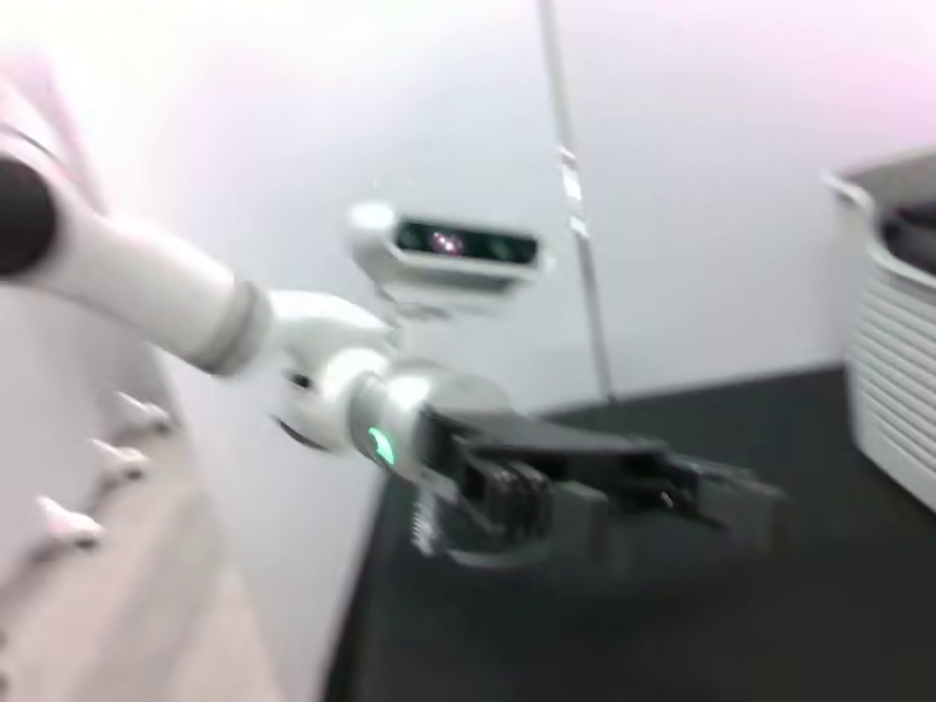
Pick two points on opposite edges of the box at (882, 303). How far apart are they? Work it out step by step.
Real size ≈ 20.1 cm
Edges: (882, 164), (882, 468)
Size in pixels = 468 − 164 = 304 px
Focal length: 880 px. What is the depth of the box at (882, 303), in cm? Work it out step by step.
Depth = focal length × real size / size in pixels = 880 × 20.1 / 304 = 58.2 cm
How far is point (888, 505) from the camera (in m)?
0.571
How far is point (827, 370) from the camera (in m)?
0.753
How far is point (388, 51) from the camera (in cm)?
68.5
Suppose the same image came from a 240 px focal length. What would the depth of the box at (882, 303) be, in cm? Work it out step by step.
Depth = focal length × real size / size in pixels = 240 × 20.1 / 304 = 15.9 cm
